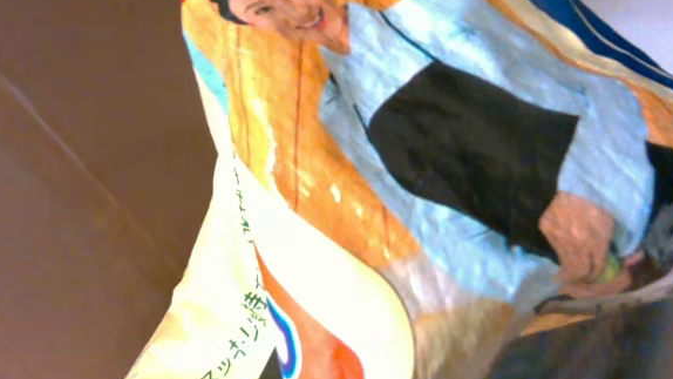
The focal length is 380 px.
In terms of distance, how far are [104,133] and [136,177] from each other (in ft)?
0.14

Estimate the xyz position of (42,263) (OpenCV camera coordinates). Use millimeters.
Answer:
(-219, 55, 278)

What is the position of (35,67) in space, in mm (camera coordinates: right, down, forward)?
(-203, -82, 255)

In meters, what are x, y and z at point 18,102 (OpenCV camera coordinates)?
(-0.213, -0.058, 0.251)

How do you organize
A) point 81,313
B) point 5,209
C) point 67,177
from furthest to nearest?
point 81,313, point 67,177, point 5,209

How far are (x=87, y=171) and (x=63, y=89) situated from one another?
0.06 metres

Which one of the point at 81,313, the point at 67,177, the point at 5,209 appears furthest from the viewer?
the point at 81,313

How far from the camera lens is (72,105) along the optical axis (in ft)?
0.90

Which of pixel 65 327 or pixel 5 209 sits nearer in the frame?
pixel 5 209

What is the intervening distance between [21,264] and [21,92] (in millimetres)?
121

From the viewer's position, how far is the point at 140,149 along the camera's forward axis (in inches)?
12.43

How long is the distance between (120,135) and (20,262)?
4.51 inches

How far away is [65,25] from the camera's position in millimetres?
262

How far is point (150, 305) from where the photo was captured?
354mm

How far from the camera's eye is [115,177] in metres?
0.30

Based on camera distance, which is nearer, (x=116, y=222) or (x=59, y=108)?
(x=59, y=108)

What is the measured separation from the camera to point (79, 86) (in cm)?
27.5

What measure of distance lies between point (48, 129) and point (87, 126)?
2.4 cm

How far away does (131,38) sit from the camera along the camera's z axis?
295 millimetres

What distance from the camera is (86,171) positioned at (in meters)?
0.29

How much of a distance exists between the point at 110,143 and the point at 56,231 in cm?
7.7

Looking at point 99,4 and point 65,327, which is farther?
point 65,327

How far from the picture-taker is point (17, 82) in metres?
0.25
